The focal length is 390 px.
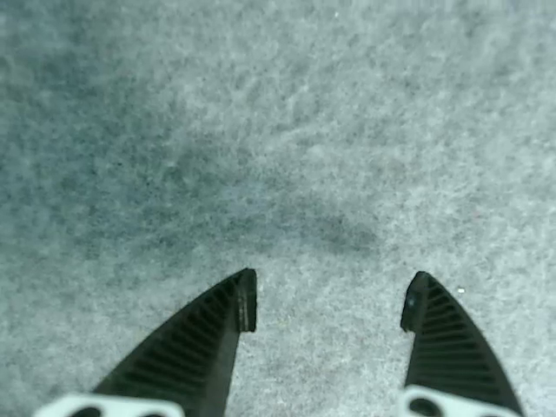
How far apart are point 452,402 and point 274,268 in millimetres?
76

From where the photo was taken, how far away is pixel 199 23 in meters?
0.118

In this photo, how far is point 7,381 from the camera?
14.6 centimetres

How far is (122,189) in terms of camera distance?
0.130 metres

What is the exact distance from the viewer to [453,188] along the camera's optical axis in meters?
0.130

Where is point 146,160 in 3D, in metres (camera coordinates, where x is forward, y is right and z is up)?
(0.128, -0.046, 0.016)

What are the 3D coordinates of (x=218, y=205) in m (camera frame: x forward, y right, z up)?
(0.131, -0.023, 0.001)

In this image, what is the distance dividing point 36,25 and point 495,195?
6.07 inches

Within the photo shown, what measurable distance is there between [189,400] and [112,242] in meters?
0.074

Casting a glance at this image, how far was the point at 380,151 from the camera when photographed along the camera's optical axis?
0.127m

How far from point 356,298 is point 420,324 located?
1.66 inches

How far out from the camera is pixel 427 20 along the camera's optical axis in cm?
11.8

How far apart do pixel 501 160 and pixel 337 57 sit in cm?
6.3

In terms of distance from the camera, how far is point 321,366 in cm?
14.6

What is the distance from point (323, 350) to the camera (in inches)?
5.70

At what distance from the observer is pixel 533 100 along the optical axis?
0.404ft

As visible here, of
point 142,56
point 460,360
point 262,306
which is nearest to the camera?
point 460,360

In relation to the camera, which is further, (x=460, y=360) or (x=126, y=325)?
(x=126, y=325)

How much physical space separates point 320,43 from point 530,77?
0.217 feet

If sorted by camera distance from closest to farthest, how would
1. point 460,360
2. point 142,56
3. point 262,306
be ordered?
point 460,360, point 142,56, point 262,306

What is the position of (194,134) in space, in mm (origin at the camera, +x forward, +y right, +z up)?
(126, -30, 24)

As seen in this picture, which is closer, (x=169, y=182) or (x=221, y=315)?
(x=221, y=315)
